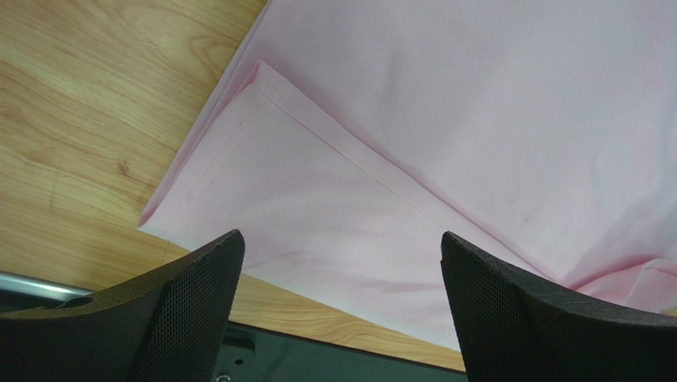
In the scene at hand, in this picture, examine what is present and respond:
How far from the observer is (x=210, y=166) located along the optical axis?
201 millimetres

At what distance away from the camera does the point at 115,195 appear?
0.194m

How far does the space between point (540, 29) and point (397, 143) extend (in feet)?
0.382

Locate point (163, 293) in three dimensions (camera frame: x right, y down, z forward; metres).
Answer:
(-0.044, 0.024, 0.082)

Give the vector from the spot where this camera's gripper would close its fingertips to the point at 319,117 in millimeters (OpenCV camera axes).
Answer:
(-14, -64, 56)

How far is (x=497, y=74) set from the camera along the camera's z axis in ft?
0.735

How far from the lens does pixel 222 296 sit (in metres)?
0.122

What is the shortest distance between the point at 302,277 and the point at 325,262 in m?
0.021

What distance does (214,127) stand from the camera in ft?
0.630

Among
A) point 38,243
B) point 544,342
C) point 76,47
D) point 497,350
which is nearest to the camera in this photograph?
point 544,342

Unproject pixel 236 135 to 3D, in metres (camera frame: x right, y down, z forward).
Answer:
(-0.062, -0.034, 0.197)

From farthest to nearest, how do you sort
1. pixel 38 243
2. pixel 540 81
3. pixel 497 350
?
pixel 540 81 > pixel 38 243 > pixel 497 350

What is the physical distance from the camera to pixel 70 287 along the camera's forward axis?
0.697 feet

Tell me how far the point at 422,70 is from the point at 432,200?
0.095 meters

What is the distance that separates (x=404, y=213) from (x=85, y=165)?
20.1 cm

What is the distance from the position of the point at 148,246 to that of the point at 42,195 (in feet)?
0.197

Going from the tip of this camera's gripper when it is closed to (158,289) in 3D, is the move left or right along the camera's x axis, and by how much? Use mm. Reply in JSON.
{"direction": "left", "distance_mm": 44}

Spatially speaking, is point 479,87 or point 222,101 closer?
point 222,101

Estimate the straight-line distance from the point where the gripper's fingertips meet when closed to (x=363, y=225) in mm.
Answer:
103

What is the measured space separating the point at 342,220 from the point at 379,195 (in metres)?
0.031

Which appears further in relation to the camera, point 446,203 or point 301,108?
point 446,203

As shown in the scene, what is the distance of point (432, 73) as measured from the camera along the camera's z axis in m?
0.212

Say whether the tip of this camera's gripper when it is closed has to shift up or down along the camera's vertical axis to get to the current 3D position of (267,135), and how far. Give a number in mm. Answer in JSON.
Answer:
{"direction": "up", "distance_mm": 53}

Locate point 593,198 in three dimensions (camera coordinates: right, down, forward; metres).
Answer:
(0.225, 0.004, 0.307)

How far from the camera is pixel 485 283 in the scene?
0.101 meters

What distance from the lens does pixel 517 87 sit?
233mm

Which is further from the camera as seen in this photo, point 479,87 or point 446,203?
point 446,203
